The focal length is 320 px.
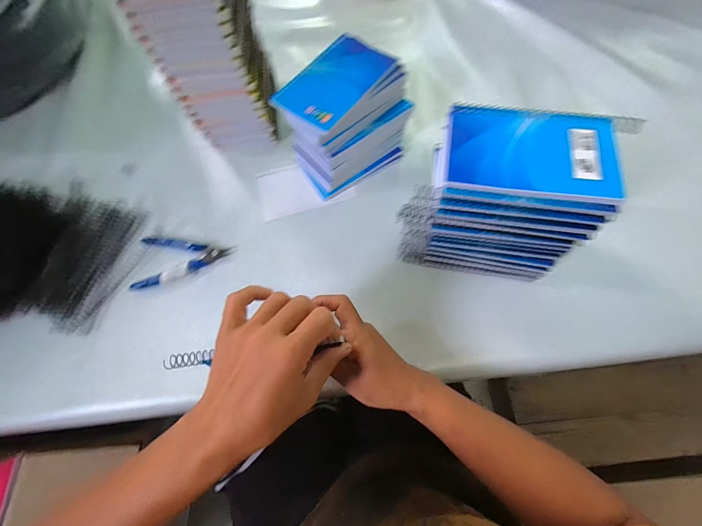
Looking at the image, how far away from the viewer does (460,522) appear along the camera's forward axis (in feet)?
0.863

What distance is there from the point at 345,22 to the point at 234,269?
1.603 feet

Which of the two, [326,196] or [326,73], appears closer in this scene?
[326,73]

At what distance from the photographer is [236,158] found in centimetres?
47.2

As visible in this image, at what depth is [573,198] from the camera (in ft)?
0.791

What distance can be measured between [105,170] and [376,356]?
475mm

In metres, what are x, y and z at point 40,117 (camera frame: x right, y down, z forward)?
(-0.509, -0.239, 0.521)

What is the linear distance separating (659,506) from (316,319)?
1.255m

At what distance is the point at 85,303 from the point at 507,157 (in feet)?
1.634

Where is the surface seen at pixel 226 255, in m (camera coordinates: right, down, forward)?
(-0.162, -0.010, 0.412)

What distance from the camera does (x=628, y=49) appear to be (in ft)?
1.654

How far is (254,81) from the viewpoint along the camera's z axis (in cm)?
37.3

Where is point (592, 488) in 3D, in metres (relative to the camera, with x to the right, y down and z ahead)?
(0.197, 0.185, 0.259)

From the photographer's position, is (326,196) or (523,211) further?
(326,196)

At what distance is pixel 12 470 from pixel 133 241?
0.372 m

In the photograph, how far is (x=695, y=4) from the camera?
0.532 m

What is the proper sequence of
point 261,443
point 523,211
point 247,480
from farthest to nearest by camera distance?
point 247,480, point 523,211, point 261,443

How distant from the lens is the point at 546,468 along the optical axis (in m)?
0.266

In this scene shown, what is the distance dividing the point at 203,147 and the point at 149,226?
14.5 cm

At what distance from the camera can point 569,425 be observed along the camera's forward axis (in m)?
0.888

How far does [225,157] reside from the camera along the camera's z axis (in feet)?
1.550

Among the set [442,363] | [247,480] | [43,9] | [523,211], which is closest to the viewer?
[523,211]

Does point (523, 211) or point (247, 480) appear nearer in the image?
point (523, 211)
